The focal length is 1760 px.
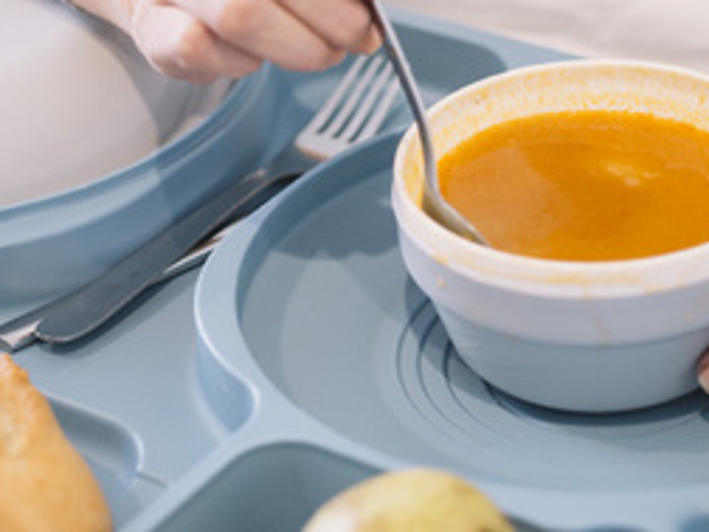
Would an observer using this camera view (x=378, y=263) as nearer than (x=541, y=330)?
No

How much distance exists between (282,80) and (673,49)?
0.25 m

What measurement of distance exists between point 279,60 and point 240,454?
0.23 m

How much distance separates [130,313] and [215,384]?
0.32 feet

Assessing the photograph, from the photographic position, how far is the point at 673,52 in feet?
3.62

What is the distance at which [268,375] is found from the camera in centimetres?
81

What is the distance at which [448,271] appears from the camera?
750 mm

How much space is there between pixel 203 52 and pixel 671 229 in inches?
10.2

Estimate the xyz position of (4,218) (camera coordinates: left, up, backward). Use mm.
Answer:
(181, 25, -913)

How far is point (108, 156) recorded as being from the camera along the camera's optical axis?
0.96 metres

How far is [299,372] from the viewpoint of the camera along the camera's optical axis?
0.83 metres

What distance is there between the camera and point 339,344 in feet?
2.81

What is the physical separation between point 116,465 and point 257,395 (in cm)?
8

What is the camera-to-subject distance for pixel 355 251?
92 centimetres

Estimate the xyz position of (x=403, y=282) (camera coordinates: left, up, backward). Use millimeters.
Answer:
(-25, -8, -894)

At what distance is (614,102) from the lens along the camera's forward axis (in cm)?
87

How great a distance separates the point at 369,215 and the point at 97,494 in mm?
264

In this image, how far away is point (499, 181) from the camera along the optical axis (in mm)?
834

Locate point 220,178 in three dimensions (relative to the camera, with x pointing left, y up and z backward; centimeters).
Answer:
(7, 5, -98)
